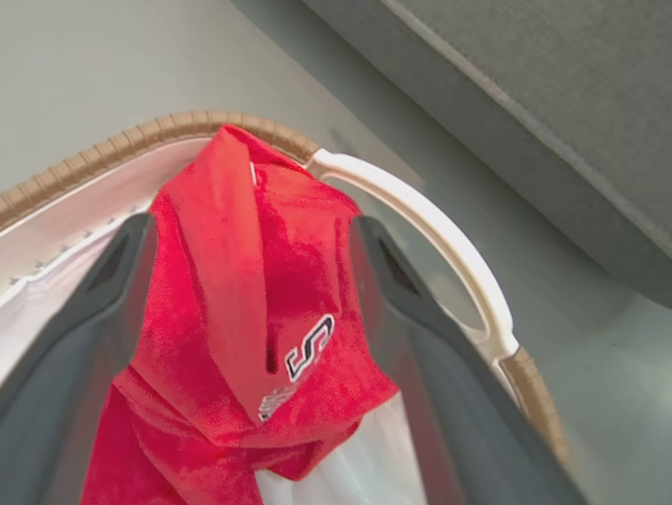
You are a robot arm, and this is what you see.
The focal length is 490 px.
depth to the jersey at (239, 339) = 0.178 metres
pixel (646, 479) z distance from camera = 0.410 metres
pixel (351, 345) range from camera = 0.217 metres
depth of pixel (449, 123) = 0.374 metres
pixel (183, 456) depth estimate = 0.223 metres
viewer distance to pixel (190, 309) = 0.198 metres
